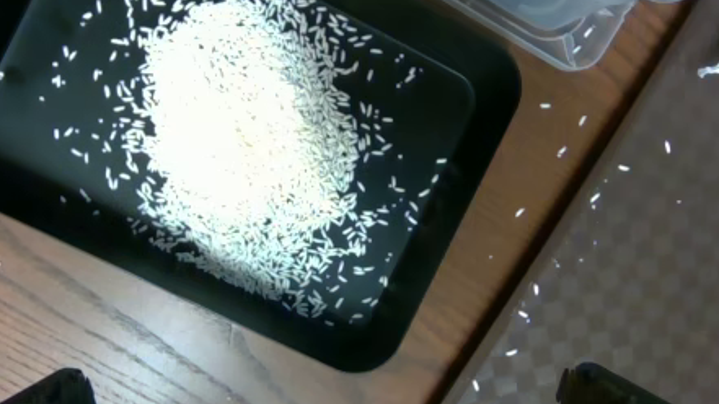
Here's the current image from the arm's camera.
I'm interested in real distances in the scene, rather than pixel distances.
| Euclidean distance pixel x=87, y=201 to pixel x=77, y=134 | 1.5 inches |
| Euclidean distance pixel x=436, y=333 to pixel x=595, y=77 | 7.1 inches |
| Euclidean distance pixel x=651, y=153 to pixel x=222, y=290 | 10.5 inches |
| pixel x=87, y=201-pixel x=651, y=153 closer to camera | Pixel x=87, y=201 |
